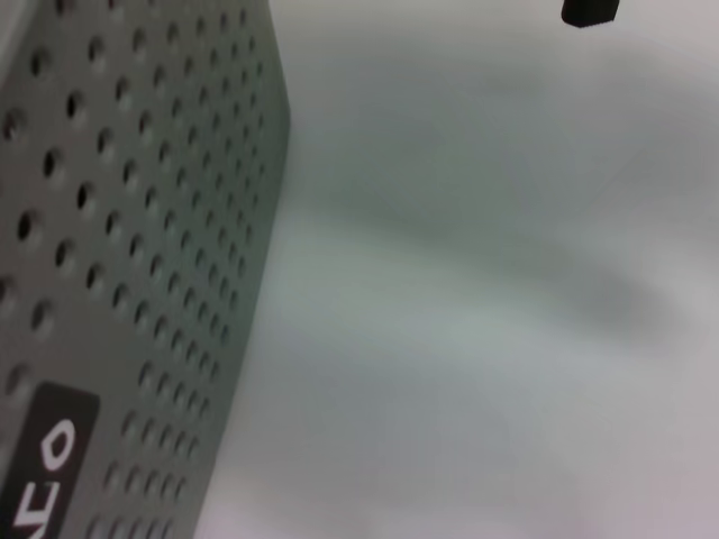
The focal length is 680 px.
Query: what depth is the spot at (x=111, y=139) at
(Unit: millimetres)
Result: approx. 115 millimetres
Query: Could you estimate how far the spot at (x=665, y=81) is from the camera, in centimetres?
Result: approx. 24.5 centimetres
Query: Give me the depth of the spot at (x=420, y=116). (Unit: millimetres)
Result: approx. 248 millimetres
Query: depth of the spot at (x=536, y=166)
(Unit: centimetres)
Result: approx. 23.7 centimetres
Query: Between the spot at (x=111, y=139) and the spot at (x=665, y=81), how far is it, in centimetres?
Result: approx. 20.4 centimetres
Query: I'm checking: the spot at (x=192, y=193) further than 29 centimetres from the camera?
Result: nope
